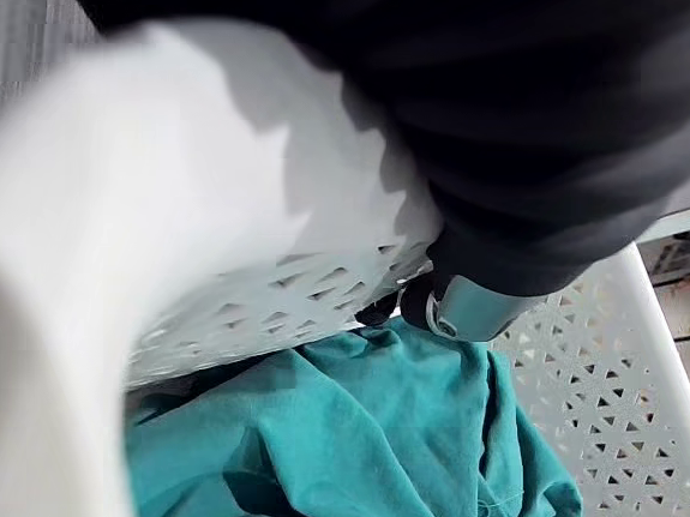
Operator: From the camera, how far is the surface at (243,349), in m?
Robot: 0.103m
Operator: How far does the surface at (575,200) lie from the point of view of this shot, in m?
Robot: 0.052m
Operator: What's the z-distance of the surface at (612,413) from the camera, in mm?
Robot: 197mm
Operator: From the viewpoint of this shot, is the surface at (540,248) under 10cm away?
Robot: Yes
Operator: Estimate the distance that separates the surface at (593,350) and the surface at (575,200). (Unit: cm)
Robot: 19.1cm
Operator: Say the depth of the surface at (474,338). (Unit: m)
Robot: 0.096m
